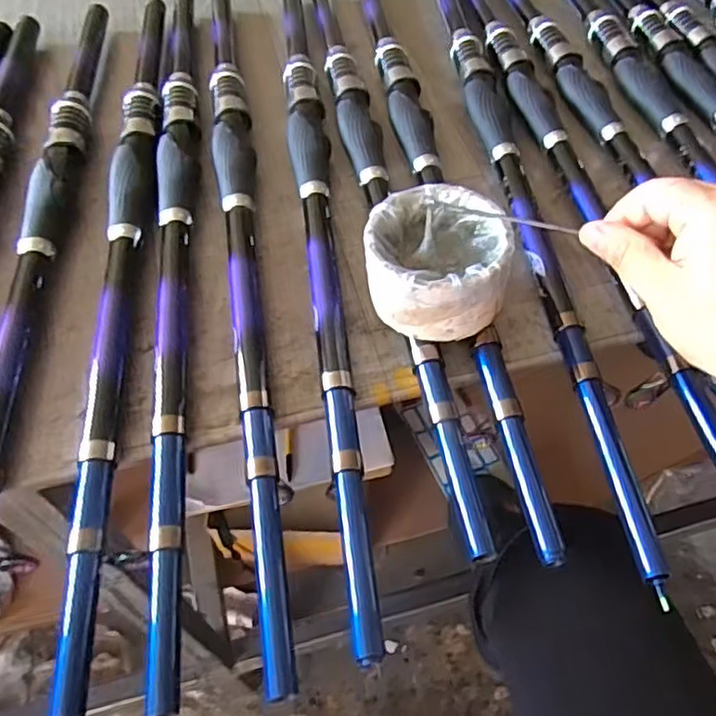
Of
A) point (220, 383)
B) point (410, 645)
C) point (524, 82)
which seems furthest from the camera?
point (410, 645)

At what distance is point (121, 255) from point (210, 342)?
0.297ft

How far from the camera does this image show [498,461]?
1024 mm

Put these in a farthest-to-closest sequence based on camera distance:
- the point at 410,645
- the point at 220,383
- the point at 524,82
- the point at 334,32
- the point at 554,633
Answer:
the point at 410,645 > the point at 334,32 > the point at 524,82 > the point at 554,633 > the point at 220,383

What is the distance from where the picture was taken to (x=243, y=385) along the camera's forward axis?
360mm

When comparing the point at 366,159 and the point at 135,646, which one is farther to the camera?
the point at 135,646

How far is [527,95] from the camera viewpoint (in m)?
0.511

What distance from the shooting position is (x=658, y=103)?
1.643 feet

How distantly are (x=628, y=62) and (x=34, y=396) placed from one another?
20.92 inches

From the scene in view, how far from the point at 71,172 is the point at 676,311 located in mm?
430

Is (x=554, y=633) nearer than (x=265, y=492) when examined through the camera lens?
No

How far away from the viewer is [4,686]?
99.6cm

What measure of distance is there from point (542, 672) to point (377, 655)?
0.765 ft

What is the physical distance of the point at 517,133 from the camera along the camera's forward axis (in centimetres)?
50.6

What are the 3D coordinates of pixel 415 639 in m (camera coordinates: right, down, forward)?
(0.092, 0.447, 0.994)

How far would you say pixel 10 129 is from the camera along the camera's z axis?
532mm

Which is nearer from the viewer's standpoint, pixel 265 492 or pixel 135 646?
pixel 265 492

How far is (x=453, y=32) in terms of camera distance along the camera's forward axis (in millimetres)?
580

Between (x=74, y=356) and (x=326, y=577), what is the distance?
28.25 inches

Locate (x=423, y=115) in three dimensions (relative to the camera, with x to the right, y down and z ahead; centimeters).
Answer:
(5.3, -19.3, 50.1)

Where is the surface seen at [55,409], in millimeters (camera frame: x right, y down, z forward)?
(-176, 30, 381)

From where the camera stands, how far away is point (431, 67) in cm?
59.5

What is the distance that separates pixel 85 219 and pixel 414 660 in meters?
0.817
